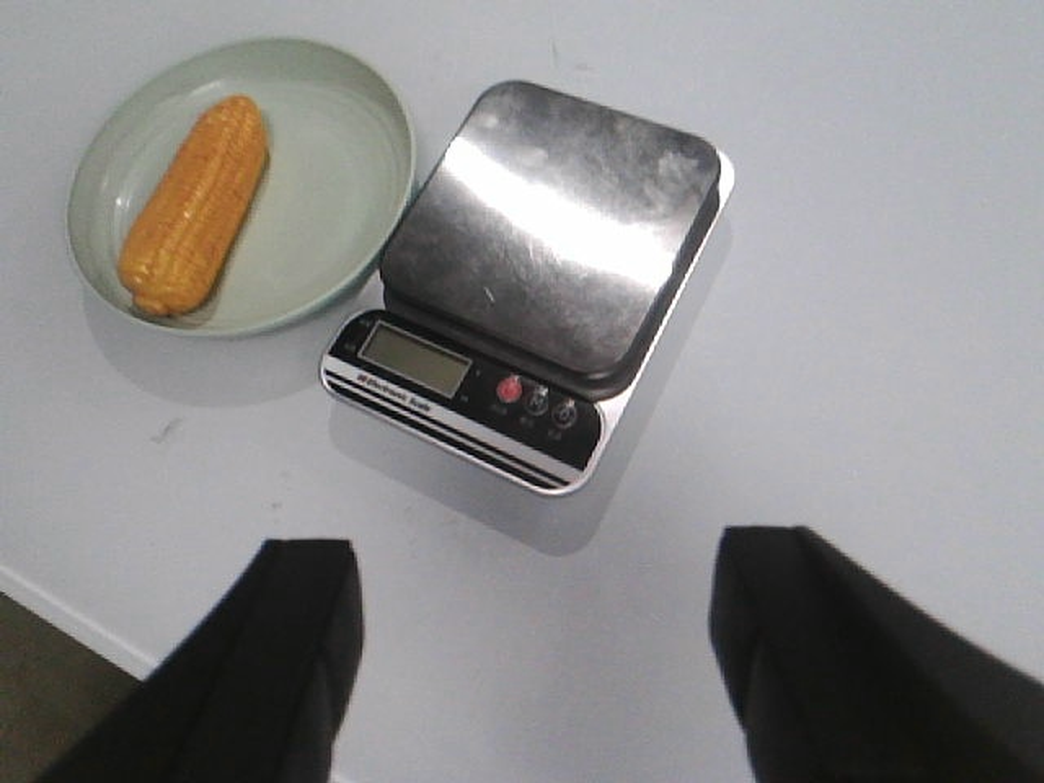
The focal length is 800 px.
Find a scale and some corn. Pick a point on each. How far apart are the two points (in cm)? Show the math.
Scale: pixel (539, 261), depth ≈ 38.9 cm
Corn: pixel (180, 240), depth ≈ 41.4 cm
Offset in the image plane ≈ 18.4 cm
Depth offset = 41.4 - 38.9 = 2.5 cm
Total distance = sqrt(offset in the image plane^2 + depth offset^2) = sqrt(18.4^2 + 2.5^2) = 18.6 cm
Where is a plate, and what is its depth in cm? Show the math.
Location: (335, 188)
Opposite edges: (80, 271), (403, 109)
Apparent span = sqrt((403 - 80)^2 + (271 - 109)^2) = 361 px
Actual span ≈ 19.5 cm
Depth = focal length * actual span / apparent span = 800 * 19.5 / 361 = 43.2 cm
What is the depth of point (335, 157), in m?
0.471
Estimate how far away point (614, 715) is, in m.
0.338
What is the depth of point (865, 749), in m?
0.076
